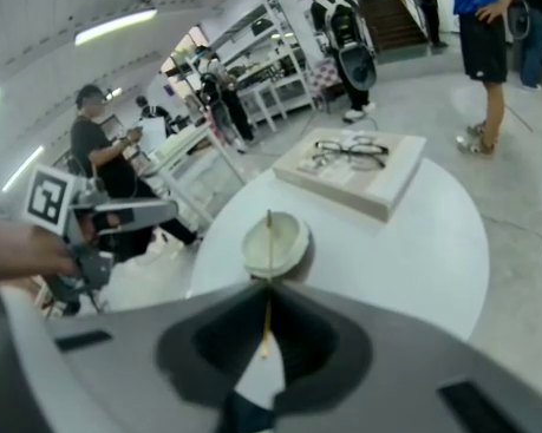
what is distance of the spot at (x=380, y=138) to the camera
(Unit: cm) The depth is 28.1 centimeters.
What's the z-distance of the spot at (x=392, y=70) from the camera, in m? Looks like 1.920 meters.
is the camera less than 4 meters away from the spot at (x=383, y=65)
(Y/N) Y
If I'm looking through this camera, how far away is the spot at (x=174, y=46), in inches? It's about 114.8 inches away.
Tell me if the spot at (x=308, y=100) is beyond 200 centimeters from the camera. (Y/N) Y
